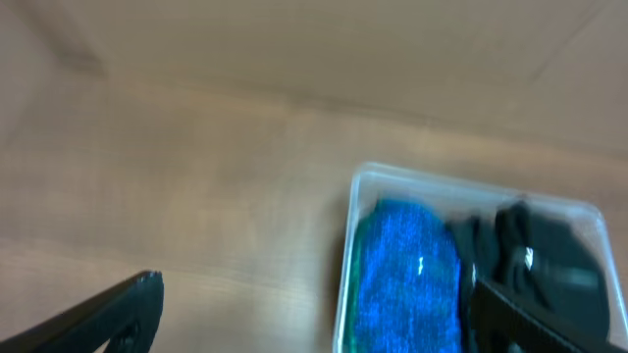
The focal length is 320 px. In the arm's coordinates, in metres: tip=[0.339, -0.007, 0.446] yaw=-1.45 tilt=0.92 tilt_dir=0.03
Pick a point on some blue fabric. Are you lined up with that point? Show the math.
Blue fabric: pixel (406, 322)
Spot straight below the gripper: (278, 325)
Error right in the picture ≈ 0.157 m
Error up in the picture ≈ 0.003 m
Picture right, in the arm's axes = (cos(yaw), sin(yaw)) = (cos(-1.45), sin(-1.45)) = (0.121, -0.993)
Picture up, in the arm's axes = (-sin(yaw), cos(yaw)) = (0.993, 0.121)
Move = error right × picture right + error up × picture up = 0.157 × (0.121, -0.993) + 0.003 × (0.993, 0.121) = (0.022, -0.156) m
Target = tip + move = (0.339, -0.007) + (0.022, -0.156) = (0.361, -0.163) m
Distance to move = √(0.022² + (-0.156)²) = 0.158 m
Lined up (within 0.02 m)? 0.158 ≥ 0.02, so no
